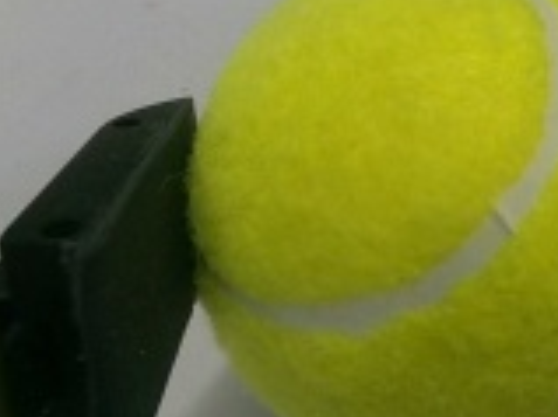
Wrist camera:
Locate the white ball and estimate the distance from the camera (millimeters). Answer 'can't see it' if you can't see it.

can't see it

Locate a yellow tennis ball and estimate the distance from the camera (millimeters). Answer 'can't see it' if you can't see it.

(454,212), 60 mm

